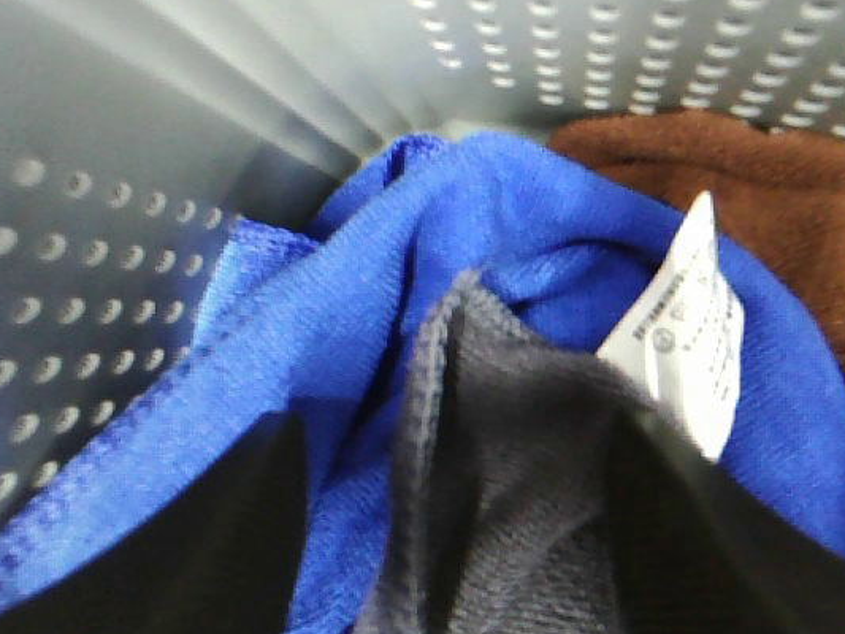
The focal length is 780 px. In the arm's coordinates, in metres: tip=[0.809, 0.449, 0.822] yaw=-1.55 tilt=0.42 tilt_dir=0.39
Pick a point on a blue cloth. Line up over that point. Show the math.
Blue cloth: pixel (309, 319)
Spot straight below the gripper: (455, 463)
Error right in the picture ≈ -0.027 m
Error up in the picture ≈ 0.022 m
Picture right, in the arm's axes = (cos(yaw), sin(yaw)) = (cos(-1.55), sin(-1.55)) = (0.021, -1.000)
Picture up, in the arm's axes = (-sin(yaw), cos(yaw)) = (1.000, 0.021)
Move = error right · picture right + error up · picture up = -0.027 · (0.021, -1.000) + 0.022 · (1.000, 0.021) = (0.021, 0.027) m
New position = tip + move = (0.809, 0.449) + (0.021, 0.027) = (0.830, 0.476) m
Length of the move = √(0.021² + 0.027²) = 0.034 m
Lined up already (within 0.02 m)? 0.034 ≥ 0.02, so no
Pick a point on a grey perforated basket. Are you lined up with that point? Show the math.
Grey perforated basket: pixel (165, 75)
Spot straight below the gripper: (455, 463)
Error right in the picture ≈ -0.047 m
Error up in the picture ≈ 0.061 m
Picture right, in the arm's axes = (cos(yaw), sin(yaw)) = (cos(-1.55), sin(-1.55)) = (0.021, -1.000)
Picture up, in the arm's axes = (-sin(yaw), cos(yaw)) = (1.000, 0.021)
Move = error right · picture right + error up · picture up = -0.047 · (0.021, -1.000) + 0.061 · (1.000, 0.021) = (0.060, 0.048) m
New position = tip + move = (0.809, 0.449) + (0.060, 0.048) = (0.869, 0.497) m
Length of the move = √(0.060² + 0.048²) = 0.077 m
Lined up (within 0.02 m)? 0.077 ≥ 0.02, so no
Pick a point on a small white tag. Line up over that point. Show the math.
Small white tag: pixel (676, 343)
Spot straight below the gripper: (455, 463)
Error right in the picture ≈ 0.033 m
Error up in the picture ≈ 0.019 m
Picture right, in the arm's axes = (cos(yaw), sin(yaw)) = (cos(-1.55), sin(-1.55)) = (0.021, -1.000)
Picture up, in the arm's axes = (-sin(yaw), cos(yaw)) = (1.000, 0.021)
Move = error right · picture right + error up · picture up = 0.033 · (0.021, -1.000) + 0.019 · (1.000, 0.021) = (0.020, -0.033) m
New position = tip + move = (0.809, 0.449) + (0.020, -0.033) = (0.829, 0.416) m
Length of the move = √(0.020² + (-0.033)²) = 0.039 m
Lined up already (within 0.02 m)? 0.039 ≥ 0.02, so no
